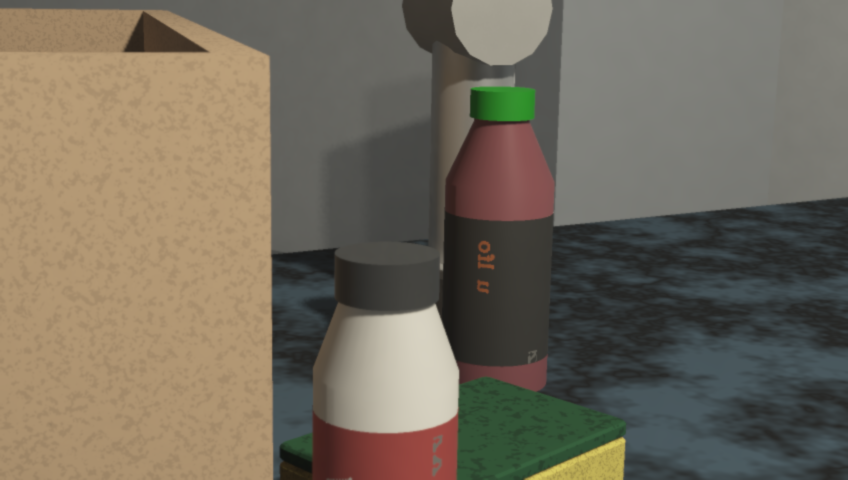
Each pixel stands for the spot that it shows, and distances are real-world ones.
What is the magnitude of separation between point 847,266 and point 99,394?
647 mm

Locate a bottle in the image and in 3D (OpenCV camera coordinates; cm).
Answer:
(499, 243), at (3.4, 0.2, 54.9)

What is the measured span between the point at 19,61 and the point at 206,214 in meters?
0.06

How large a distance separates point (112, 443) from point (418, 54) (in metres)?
3.09

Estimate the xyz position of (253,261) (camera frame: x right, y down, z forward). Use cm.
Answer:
(-4.5, 0.6, 32.2)

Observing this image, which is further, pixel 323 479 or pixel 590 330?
pixel 590 330

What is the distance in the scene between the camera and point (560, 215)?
1909mm

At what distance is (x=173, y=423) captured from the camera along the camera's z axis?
1.069 feet

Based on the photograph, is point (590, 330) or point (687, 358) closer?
point (687, 358)

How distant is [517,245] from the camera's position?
0.55 meters

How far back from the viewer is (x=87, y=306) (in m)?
0.31

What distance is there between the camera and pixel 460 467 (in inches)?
16.20

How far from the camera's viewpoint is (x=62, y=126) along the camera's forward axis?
11.90 inches

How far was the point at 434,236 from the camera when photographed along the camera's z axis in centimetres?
67.7

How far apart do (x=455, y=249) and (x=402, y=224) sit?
2.92m

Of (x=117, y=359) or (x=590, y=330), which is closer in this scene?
(x=117, y=359)

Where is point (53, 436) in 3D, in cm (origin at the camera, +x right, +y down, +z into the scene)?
(-9.7, 5.2, 31.8)

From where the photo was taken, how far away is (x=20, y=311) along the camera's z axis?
0.31 meters
